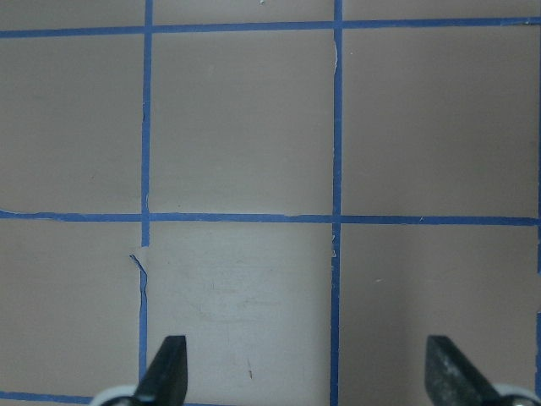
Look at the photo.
Depth estimate for the surface at column 352, row 280, please.

47.9 cm

The surface at column 377, row 116 is how far from the camera?

47.7 cm

Where along the depth axis is the surface at column 397, row 88, counting from the camera?

47.6 cm

depth of the surface at column 448, row 354

12.8 cm

Give the depth of the surface at column 142, row 196 relative to the camera.

49.9 cm

Depth of the surface at column 468, row 321 from the viewer?

46.8 cm

At what distance from the camera does the surface at column 221, row 384 appear?

49.0 cm

